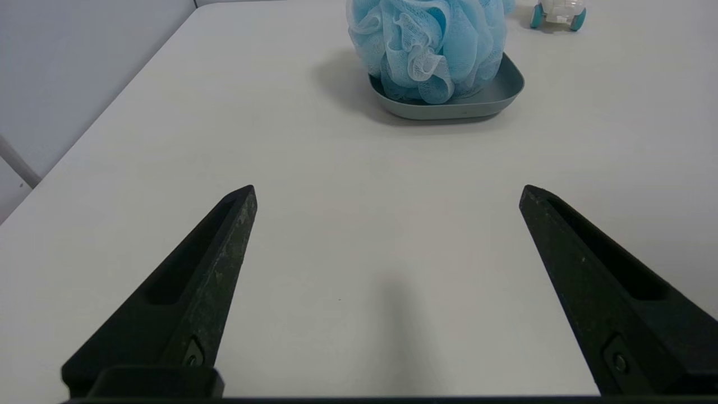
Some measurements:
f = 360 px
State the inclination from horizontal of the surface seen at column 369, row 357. 0 degrees.
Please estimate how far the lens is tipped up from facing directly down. 45 degrees.
